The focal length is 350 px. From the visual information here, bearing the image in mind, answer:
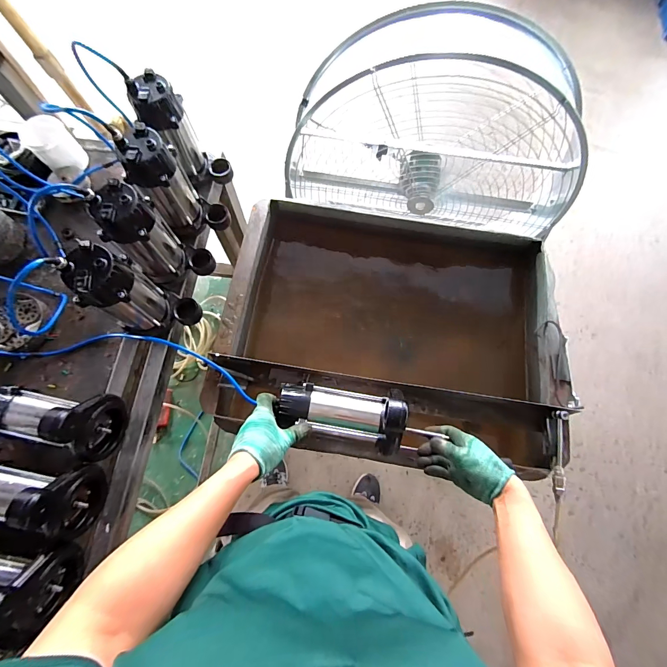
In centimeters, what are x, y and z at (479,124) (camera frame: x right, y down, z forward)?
(39.1, -55.8, 94.7)

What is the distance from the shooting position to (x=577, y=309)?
1.644 m

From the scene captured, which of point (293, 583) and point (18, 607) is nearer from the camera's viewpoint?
point (293, 583)

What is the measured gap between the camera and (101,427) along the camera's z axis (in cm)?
66.9

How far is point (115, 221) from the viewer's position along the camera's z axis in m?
0.597

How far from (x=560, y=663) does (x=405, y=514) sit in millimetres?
1057

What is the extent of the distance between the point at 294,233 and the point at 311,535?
2.332 feet

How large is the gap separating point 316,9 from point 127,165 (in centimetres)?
213.5

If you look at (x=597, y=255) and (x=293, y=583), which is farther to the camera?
(x=597, y=255)

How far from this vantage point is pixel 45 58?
2.534 feet

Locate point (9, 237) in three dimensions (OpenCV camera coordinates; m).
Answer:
(-0.740, -0.220, 0.807)

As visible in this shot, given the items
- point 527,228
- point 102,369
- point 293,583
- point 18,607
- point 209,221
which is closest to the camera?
point 293,583

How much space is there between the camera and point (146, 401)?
73.5 cm

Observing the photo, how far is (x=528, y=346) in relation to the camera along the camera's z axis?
859 mm

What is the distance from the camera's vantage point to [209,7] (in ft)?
6.765

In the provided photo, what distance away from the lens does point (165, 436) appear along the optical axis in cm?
144.3

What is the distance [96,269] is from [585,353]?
1855 mm

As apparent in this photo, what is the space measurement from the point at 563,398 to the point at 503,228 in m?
0.554

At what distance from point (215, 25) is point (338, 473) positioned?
2.447 meters

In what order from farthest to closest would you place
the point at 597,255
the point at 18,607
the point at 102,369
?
the point at 597,255 → the point at 102,369 → the point at 18,607

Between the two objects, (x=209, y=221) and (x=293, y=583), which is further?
(x=209, y=221)

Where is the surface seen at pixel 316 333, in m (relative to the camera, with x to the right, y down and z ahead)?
(-0.047, 0.001, 0.998)

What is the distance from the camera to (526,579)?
46.4cm
